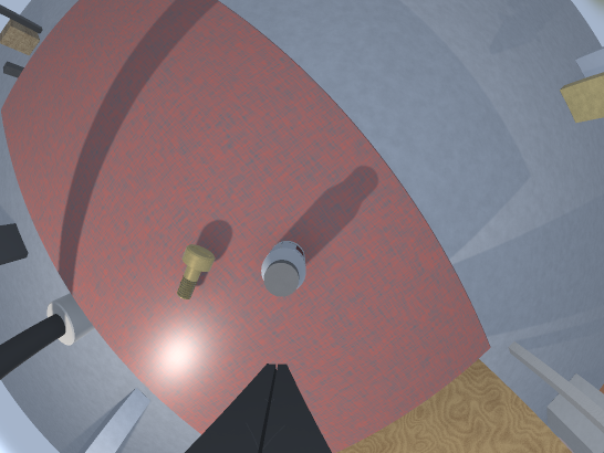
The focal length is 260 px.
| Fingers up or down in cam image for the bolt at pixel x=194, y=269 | Up |
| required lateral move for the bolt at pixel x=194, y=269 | Left |
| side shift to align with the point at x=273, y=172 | Left: 2.0 centimeters |
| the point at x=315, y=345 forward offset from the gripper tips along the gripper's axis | 20.5 centimeters |
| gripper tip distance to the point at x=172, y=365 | 32.0 centimeters |
